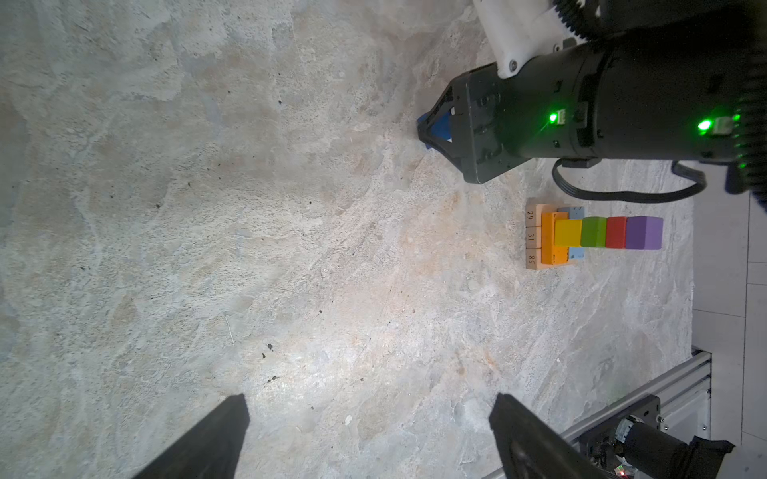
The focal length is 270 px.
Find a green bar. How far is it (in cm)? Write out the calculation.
Position in the image: (595, 223)
Endpoints: (593, 247), (594, 217)
Apparent size = sqrt((594 - 593)**2 + (247 - 217)**2) = 30 px
Real size ~ 3.1 cm
Depth = focal length * real size / apparent size = 270 * 3.1 / 30 = 27.9 cm
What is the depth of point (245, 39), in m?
0.211
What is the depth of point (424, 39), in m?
0.271
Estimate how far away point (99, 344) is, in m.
0.185
